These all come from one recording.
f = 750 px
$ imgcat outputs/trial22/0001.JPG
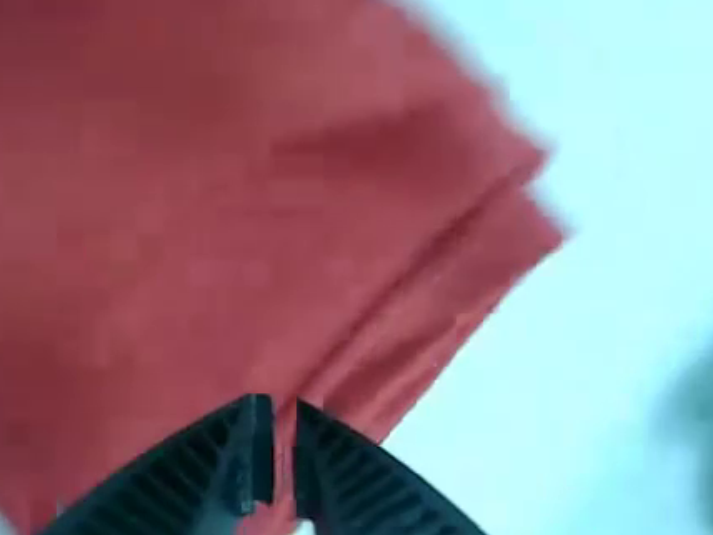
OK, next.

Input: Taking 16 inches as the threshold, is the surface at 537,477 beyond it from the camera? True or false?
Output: False
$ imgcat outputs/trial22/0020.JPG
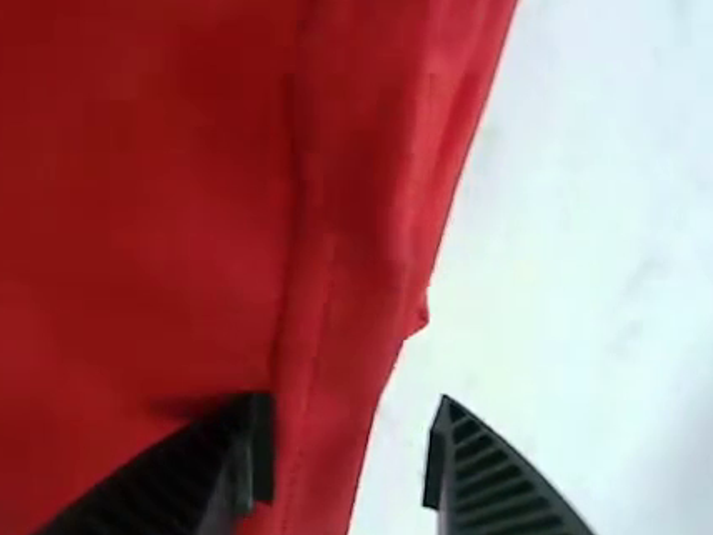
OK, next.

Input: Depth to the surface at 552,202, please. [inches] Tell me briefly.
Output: Looks like 5.4 inches.
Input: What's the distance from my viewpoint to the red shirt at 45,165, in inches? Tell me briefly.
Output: Close to 4.8 inches.
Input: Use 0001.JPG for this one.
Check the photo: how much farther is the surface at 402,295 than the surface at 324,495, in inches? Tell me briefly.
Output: Close to 3.7 inches.
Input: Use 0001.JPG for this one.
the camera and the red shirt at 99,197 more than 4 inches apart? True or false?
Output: True
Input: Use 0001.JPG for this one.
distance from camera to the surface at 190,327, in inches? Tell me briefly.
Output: The depth is 7.7 inches.
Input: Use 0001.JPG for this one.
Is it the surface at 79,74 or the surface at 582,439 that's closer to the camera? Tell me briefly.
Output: The nearer one is the surface at 79,74.
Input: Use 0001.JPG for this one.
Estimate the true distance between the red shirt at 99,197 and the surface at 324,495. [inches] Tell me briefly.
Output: roughly 4.5 inches
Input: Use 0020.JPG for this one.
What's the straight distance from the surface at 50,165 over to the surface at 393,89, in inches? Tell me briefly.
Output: I'd say 2.3 inches.
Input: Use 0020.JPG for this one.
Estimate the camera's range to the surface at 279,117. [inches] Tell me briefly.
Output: It's 4.8 inches away.
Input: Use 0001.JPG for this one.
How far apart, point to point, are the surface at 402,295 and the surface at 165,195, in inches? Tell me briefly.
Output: ~2.6 inches
